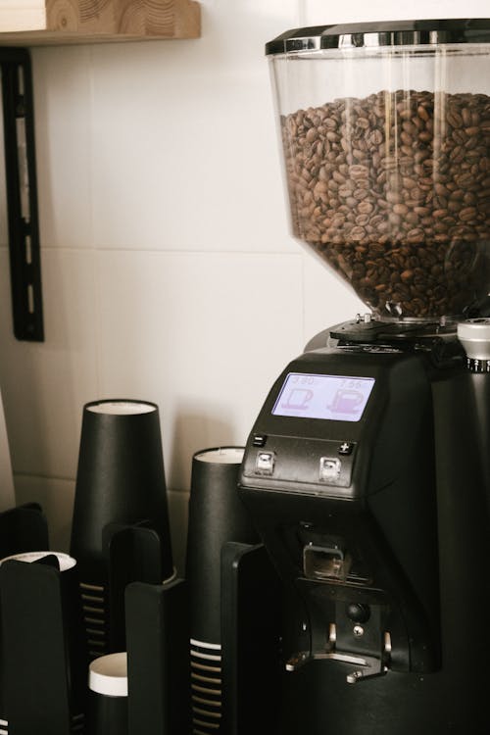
From the lens, the lcd display screen is about one hundred thirty centimetres away.
Looking through the camera, the metal bracket near (358, 661) is about one hundred thirty-six centimetres away.
